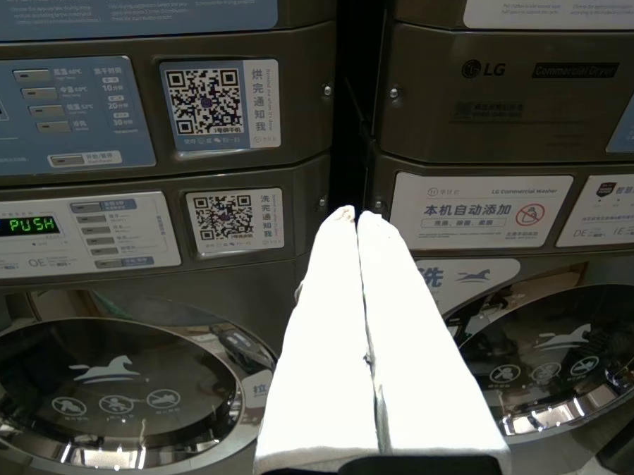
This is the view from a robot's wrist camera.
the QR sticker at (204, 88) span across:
6.2 cm.
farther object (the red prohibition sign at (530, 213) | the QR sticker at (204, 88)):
The red prohibition sign.
